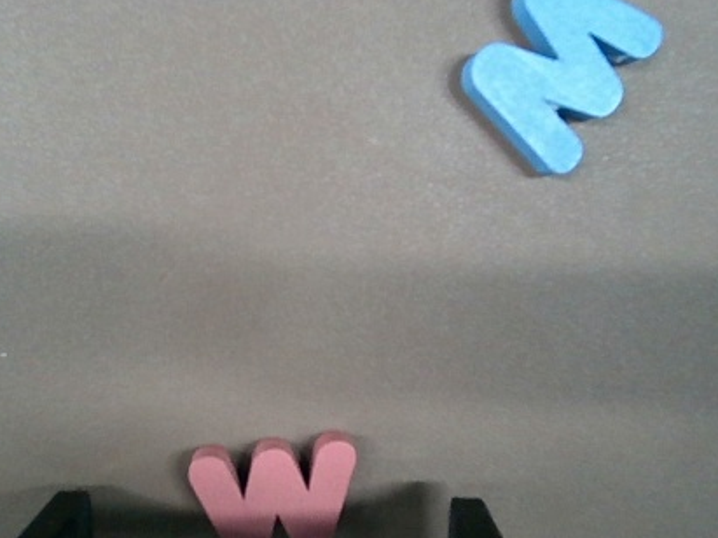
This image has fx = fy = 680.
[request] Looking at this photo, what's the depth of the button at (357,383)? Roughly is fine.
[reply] This photo doesn't show any button.
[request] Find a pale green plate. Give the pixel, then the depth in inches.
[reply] I'd need a view that shows the pale green plate, and this one doesn't.
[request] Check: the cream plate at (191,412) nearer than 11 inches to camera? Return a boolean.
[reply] I'd need a view that shows the cream plate, and this one doesn't.
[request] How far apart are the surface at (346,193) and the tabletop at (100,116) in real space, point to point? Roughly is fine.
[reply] 2 inches
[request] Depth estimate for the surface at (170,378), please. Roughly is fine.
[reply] 6 inches
